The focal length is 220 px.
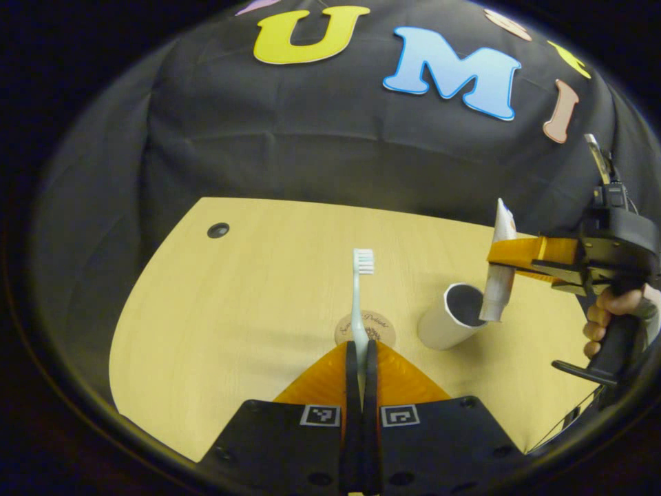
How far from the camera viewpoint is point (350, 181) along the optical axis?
70.7cm

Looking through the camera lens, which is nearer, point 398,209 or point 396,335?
point 396,335

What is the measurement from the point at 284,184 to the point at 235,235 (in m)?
0.36

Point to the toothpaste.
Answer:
(499, 275)

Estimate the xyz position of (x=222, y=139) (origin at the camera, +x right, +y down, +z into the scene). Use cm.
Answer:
(-41.4, -44.6, 63.9)

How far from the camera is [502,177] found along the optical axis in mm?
563

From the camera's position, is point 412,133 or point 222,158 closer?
point 412,133

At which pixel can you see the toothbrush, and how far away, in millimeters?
(359,329), 144 millimeters

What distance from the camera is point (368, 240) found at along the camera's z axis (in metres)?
0.47

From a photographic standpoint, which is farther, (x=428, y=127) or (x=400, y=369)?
(x=428, y=127)

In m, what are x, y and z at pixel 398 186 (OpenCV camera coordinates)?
(0.225, -0.239, 0.686)

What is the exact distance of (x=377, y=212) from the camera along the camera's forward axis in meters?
0.57

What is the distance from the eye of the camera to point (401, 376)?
91 mm

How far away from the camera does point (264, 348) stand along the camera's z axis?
277 mm

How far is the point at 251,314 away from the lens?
0.32m

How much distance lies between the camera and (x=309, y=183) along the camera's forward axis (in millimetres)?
735

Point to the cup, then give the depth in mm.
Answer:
[451,318], 225 mm

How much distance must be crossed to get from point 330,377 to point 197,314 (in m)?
0.34

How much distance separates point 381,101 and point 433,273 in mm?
579

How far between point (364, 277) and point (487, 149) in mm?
637
